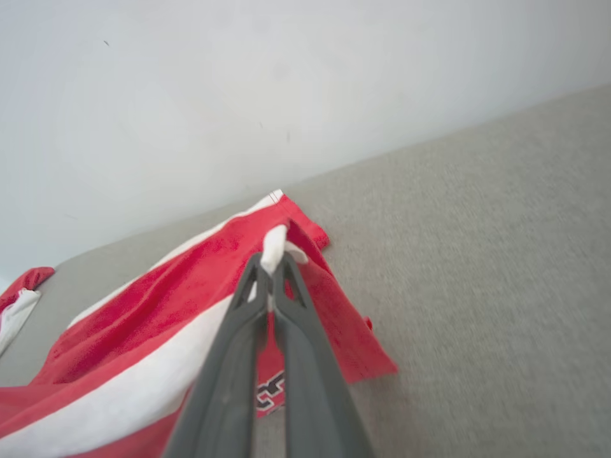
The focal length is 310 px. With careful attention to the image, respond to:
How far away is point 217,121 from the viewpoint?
0.520 meters

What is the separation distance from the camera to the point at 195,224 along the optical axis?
0.448 meters

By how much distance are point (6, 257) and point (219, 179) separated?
801 mm

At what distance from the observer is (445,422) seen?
6.42 inches

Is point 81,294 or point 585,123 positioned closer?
point 585,123

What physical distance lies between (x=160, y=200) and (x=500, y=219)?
611mm

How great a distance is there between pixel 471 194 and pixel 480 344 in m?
0.134

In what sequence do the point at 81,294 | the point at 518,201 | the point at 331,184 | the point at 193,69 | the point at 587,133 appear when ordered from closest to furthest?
the point at 518,201 → the point at 587,133 → the point at 331,184 → the point at 81,294 → the point at 193,69

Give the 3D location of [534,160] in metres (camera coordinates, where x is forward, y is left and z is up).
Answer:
(0.274, -0.191, 0.057)

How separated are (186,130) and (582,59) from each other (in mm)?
572

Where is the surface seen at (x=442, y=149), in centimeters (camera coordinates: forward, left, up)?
(33.7, -14.0, 8.1)

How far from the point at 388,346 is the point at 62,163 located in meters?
0.720

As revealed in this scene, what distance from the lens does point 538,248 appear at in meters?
0.213

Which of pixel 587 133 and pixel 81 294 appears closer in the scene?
pixel 587 133

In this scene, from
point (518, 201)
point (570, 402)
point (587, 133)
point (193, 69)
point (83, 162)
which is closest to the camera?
point (570, 402)

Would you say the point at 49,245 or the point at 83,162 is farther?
the point at 49,245

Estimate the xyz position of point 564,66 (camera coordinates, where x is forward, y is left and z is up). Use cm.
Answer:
(42.8, -33.6, 21.1)

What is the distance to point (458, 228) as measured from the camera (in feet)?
0.818

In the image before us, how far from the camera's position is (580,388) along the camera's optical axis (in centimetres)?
15.2

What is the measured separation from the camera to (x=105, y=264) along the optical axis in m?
0.465

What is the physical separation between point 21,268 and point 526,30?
1.304m

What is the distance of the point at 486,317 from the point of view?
19.3 cm

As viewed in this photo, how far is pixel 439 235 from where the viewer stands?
0.822 feet
